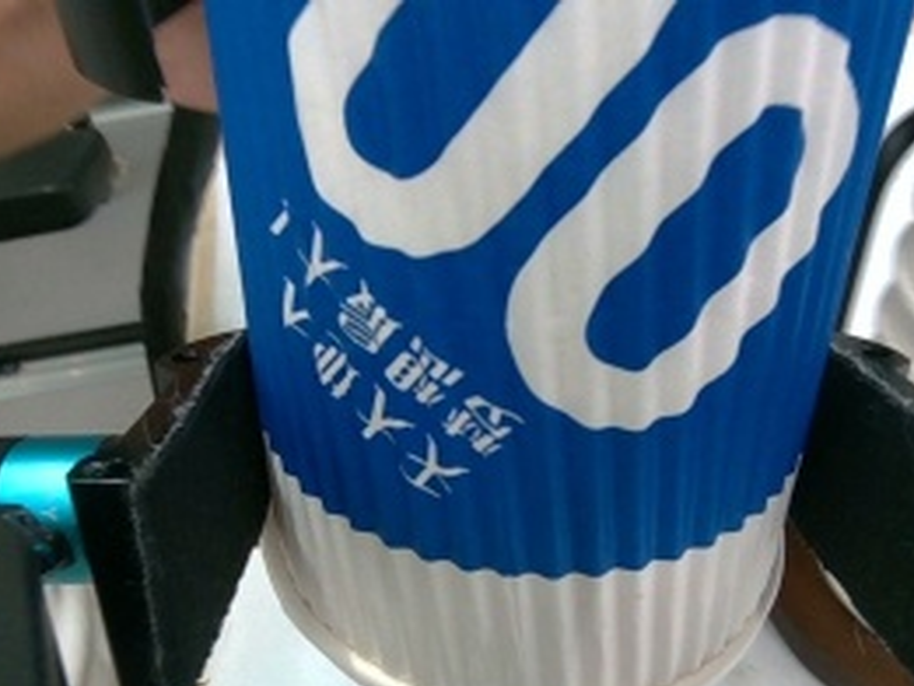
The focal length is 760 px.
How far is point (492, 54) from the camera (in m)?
0.06
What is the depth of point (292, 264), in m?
0.08
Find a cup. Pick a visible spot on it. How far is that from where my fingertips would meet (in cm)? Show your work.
Where the fingertips would meet: pixel (522, 463), depth ≈ 11.2 cm
Cup: pixel (551, 183), depth ≈ 6.5 cm
Forward = object depth − fingertip depth = 6.5 − 11.2 = -4.7 cm
Right of the fingertips ≈ -0.1 cm
Down from the fingertips ≈ -2.7 cm
Straight-line distance = √(forward² + right² + down²) = √((-4.7)² + (-0.1)² + (-2.7)²) = 5.4 cm
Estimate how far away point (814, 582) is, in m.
0.21
